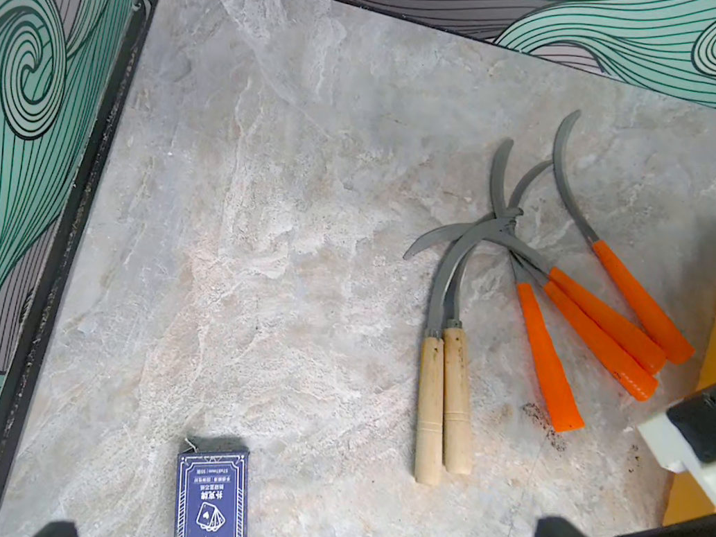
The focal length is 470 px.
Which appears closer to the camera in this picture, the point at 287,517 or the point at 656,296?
the point at 287,517

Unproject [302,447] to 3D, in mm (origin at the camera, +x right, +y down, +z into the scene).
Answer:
(-54, 155, 428)

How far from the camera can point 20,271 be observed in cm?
40.7

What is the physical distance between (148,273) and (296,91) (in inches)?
10.05

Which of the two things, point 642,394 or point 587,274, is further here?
point 587,274

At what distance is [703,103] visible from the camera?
71.5 cm

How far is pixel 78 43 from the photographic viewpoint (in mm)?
443

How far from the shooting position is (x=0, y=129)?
34.3cm

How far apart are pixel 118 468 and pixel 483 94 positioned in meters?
0.555

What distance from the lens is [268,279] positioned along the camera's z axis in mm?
463

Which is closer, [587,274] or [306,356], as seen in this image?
[306,356]

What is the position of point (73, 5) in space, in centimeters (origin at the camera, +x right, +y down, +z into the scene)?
(-27.3, -23.6, 41.8)

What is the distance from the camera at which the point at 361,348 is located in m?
0.468

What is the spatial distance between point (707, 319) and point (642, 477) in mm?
199

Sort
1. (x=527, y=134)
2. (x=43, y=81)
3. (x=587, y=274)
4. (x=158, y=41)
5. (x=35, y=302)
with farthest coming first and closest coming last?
(x=527, y=134) → (x=587, y=274) → (x=158, y=41) → (x=35, y=302) → (x=43, y=81)

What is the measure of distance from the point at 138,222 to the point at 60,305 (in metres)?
0.101

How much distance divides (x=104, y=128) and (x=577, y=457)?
591 millimetres

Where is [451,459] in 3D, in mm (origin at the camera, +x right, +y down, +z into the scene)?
(82, 165, 440)

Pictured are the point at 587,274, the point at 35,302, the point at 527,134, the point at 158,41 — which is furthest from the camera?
the point at 527,134

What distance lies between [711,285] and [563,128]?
0.243 metres

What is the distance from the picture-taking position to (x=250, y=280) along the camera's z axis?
45.7 centimetres

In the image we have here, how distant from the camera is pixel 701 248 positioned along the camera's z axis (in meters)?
0.617

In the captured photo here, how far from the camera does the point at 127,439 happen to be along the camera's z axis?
15.34 inches
